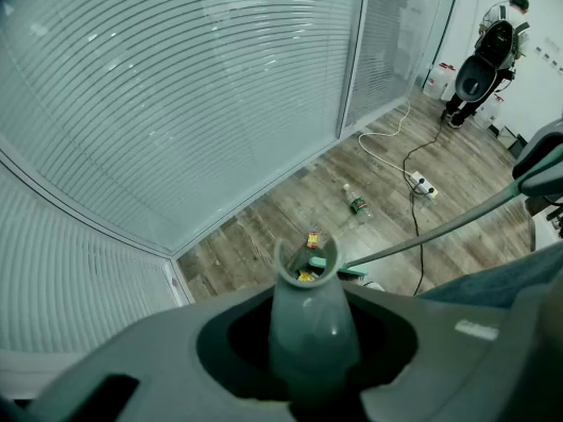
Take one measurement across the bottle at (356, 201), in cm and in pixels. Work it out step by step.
Real span: about 22.9 cm
Edges: (346, 184), (367, 220)
Span in pixels = sqrt((367 - 346)^2 + (220 - 184)^2) = 42 px
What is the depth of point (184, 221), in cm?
63.5
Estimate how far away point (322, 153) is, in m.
0.996
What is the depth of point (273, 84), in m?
0.493
